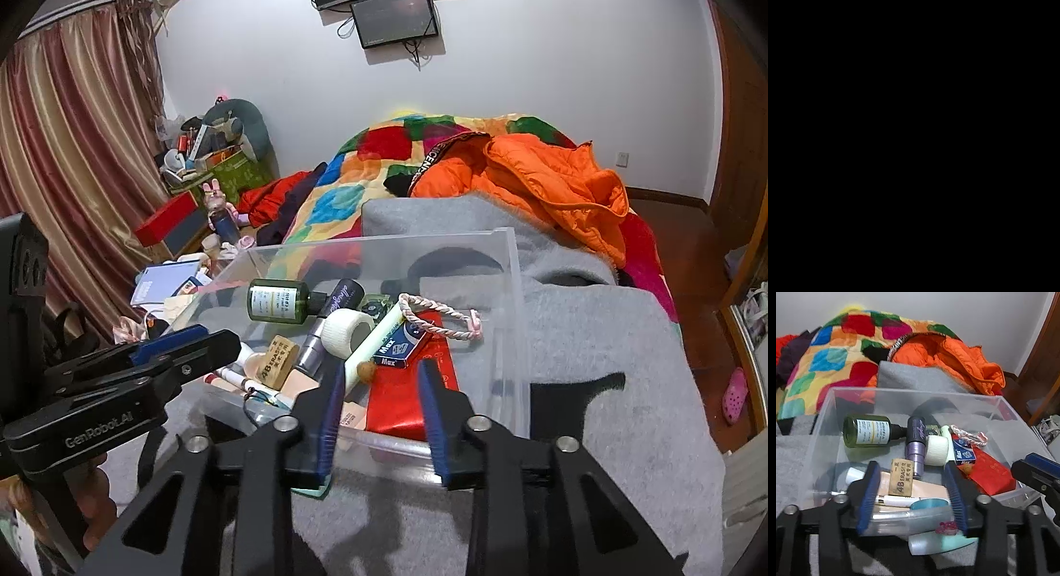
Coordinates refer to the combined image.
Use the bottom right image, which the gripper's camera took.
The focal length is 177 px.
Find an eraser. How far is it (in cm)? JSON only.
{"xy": [901, 477], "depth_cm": 17.9}
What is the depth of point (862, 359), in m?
0.57
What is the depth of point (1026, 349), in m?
1.92
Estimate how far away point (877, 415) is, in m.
0.22
